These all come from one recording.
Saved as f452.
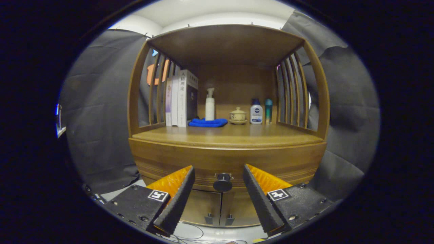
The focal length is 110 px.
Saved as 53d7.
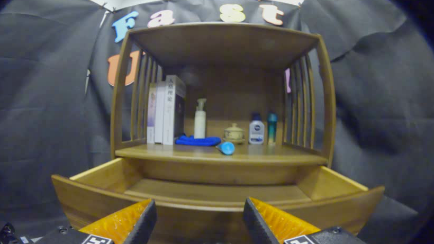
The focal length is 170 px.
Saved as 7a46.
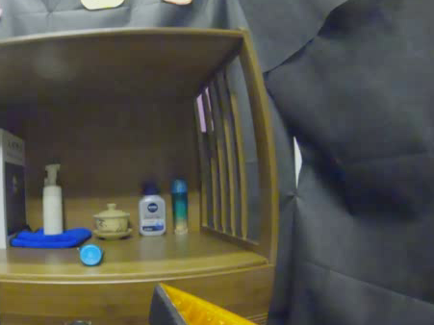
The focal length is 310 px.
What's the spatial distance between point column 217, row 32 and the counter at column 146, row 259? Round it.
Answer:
0.42 metres
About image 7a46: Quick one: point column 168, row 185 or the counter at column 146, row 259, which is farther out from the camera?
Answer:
point column 168, row 185
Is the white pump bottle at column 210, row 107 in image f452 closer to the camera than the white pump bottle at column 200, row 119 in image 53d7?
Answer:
yes
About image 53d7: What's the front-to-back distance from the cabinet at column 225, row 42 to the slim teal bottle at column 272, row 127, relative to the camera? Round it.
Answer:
0.19 metres
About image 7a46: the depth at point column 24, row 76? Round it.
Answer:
0.47 metres
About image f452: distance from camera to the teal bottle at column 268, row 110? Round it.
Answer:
0.51 metres
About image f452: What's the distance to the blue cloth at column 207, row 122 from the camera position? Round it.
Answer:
0.44 metres
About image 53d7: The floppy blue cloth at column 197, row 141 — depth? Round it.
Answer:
0.58 metres
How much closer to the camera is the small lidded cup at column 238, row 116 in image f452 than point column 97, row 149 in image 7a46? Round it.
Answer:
0.22 metres
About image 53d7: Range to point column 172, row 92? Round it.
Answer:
0.56 metres
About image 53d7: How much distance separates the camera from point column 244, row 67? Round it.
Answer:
0.70 metres
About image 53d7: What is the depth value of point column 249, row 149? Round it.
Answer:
0.51 metres
